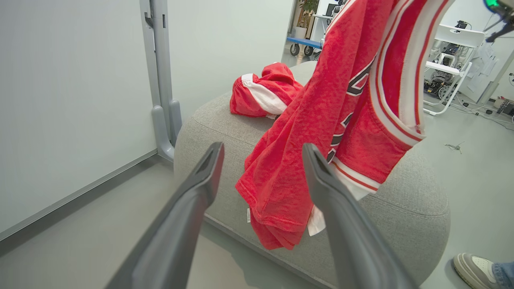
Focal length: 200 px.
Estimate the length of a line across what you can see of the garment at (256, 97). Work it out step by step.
True span ≈ 13.1 cm
Edges: (237, 113), (290, 71)
Apparent span = √((290 − 237)² + (113 − 71)²) = 68 px
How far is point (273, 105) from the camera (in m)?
0.337
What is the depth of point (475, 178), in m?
0.938
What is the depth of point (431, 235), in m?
0.272
